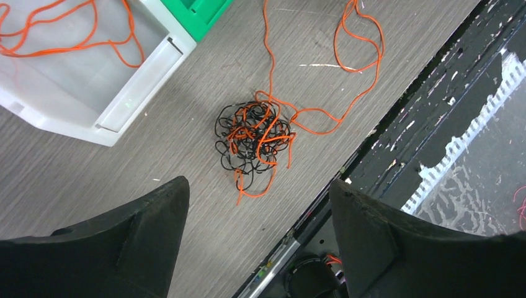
Along the approach axis, how far is the green plastic bin at (196, 12) ahead of the jaws?
(a) 5.5 inches
(b) 2.8 inches
(c) 10.9 inches
(d) 21.5 inches
a
Is the fingertip distance to the white plastic bin at (79, 95) shorter than 14 inches?
(a) Yes
(b) No
a
teleop check: sideways distance from claw to the green plastic bin at (196, 12)?
(a) left by 2.0 inches
(b) right by 2.0 inches
a
